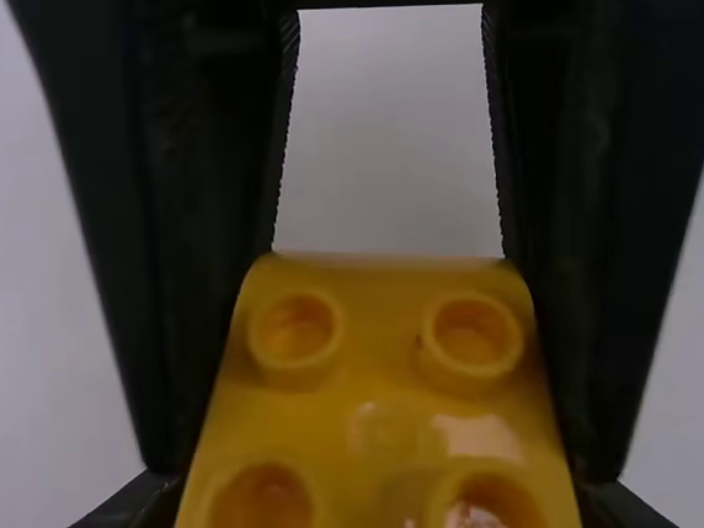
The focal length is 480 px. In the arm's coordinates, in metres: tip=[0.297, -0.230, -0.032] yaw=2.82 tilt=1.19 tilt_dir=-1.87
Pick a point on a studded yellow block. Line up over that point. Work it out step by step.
Studded yellow block: pixel (379, 435)
Going straight down, the gripper lands at: (372, 469)
Gap right in the picture ≈ 0.003 m
Gap up in the picture ≈ -0.014 m (measured parallel to the ground, though from here the point appears above the landing spot)
Picture right, in the arm's axes = (cos(yaw), sin(yaw)) = (cos(2.82), sin(2.82)) = (-0.949, 0.316)
Picture up, in the arm's axes = (-sin(yaw), cos(yaw)) = (-0.316, -0.949)
Move = gap right · picture right + gap up · picture up = 0.003 · (-0.949, 0.316) + (-0.014) · (-0.316, -0.949) = (0.002, 0.014) m
New position = tip + move = (0.297, -0.230) + (0.002, 0.014) = (0.299, -0.216) m
Length of the move = √(0.002² + 0.014²) = 0.014 m
Lined up before the move (within 0.02 m)? 0.014 < 0.02, so yes
